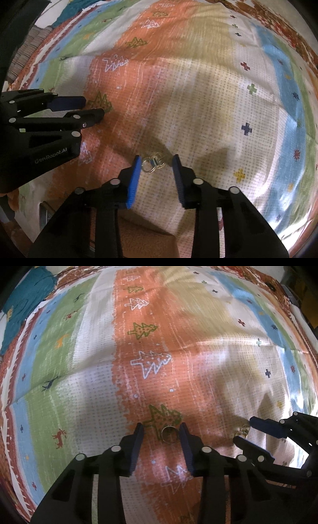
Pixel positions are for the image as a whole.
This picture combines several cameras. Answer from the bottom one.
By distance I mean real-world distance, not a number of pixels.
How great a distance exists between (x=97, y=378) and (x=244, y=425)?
0.618ft

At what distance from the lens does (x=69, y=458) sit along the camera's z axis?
0.338ft

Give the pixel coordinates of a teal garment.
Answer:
(22, 304)

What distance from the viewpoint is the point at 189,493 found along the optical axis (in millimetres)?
107

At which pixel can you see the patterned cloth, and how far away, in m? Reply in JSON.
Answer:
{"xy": [79, 389], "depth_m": 0.119}

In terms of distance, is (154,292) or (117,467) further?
(154,292)

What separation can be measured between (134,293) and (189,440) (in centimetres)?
26.2

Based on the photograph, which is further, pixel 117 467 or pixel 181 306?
pixel 181 306

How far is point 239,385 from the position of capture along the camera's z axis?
13.9 cm

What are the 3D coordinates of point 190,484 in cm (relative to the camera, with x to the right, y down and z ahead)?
(3.3, 10.0, 11.1)

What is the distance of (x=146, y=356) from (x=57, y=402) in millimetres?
129

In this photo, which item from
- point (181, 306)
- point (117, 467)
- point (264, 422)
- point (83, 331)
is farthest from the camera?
point (181, 306)

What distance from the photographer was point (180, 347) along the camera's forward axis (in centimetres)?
13.8

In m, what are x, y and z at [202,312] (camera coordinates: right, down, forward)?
(0.072, -0.146, 0.164)

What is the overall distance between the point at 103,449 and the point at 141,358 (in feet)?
0.346

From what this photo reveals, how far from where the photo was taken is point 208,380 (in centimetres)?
13.9

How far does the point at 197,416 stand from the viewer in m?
0.130

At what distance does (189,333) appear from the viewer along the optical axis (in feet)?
0.482

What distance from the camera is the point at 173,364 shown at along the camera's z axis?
131 millimetres

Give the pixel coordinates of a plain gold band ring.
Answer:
[169, 434]
